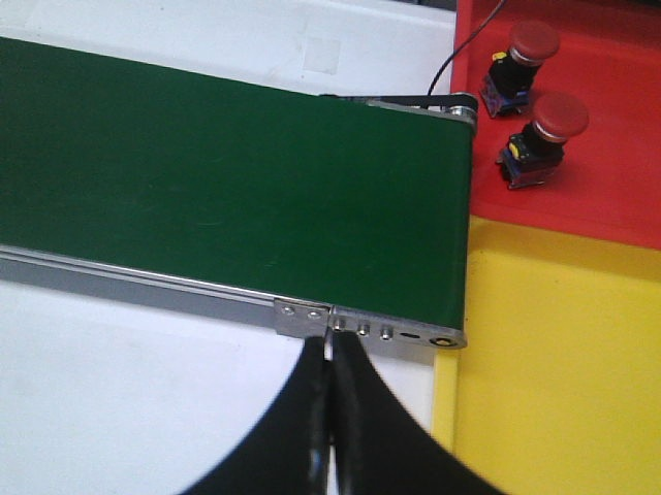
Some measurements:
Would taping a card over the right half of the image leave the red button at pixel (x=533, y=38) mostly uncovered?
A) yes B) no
B)
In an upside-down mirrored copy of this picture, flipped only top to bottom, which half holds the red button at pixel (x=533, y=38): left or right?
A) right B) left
A)
